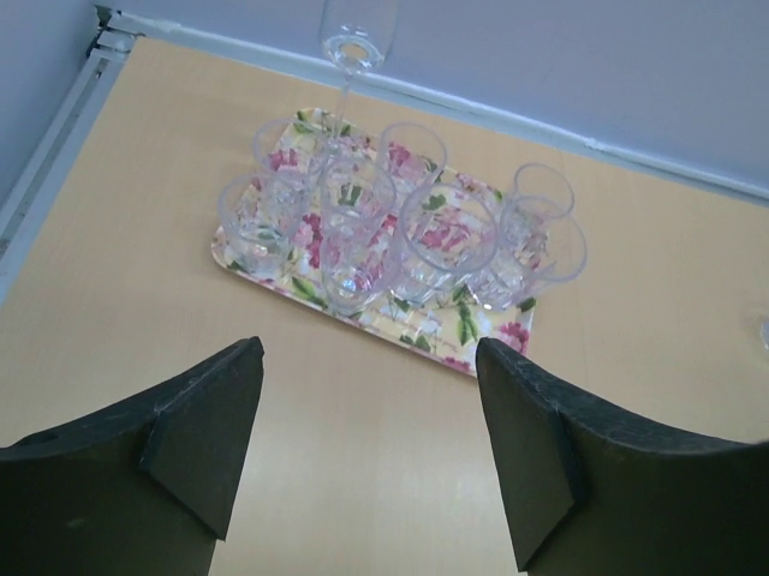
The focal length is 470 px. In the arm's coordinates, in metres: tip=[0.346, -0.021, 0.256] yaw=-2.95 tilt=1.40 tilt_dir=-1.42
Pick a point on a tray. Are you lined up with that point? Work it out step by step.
Tray: pixel (417, 334)
Where the gripper would land, going straight down: (301, 466)
Gap right in the image ≈ 0.093 m
Gap up in the image ≈ 0.116 m
Image right, in the arm's axes = (cos(yaw), sin(yaw)) = (cos(-2.95), sin(-2.95)) = (-0.982, -0.190)
Image up, in the arm's axes = (-sin(yaw), cos(yaw)) = (0.190, -0.982)
Move = gap right * image right + gap up * image up = 0.093 * (-0.982, -0.190) + 0.116 * (0.190, -0.982) = (-0.069, -0.132) m
Target = tip + move = (0.346, -0.021) + (-0.069, -0.132) = (0.277, -0.153) m
Distance to move = sqrt((-0.069)^2 + (-0.132)^2) = 0.149 m
Lined up (within 0.02 m)? 0.149 >= 0.02, so no
